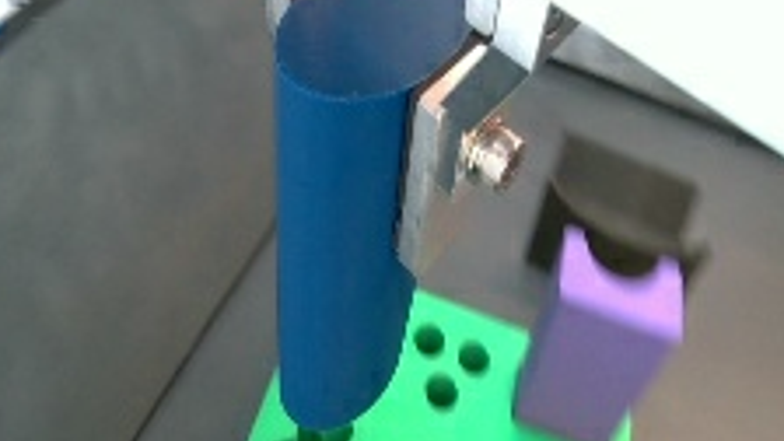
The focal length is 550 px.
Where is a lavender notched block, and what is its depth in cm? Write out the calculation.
Location: (600, 337)
Opposite edges: (575, 439), (625, 279)
Span in pixels = √((625 - 575)² + (439 - 279)²) = 168 px
Actual span ≈ 9.4 cm
Distance from the camera = focal length · actual span / span in pixels = 550 · 9.4 / 168 = 30.8 cm
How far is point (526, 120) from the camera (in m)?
0.57
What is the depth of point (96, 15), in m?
0.41
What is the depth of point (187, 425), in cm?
41.7
